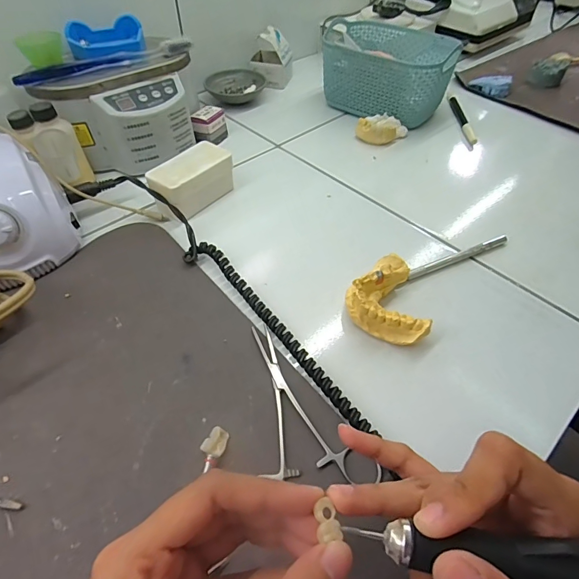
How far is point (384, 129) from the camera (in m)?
0.483
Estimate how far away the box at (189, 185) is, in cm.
39.7
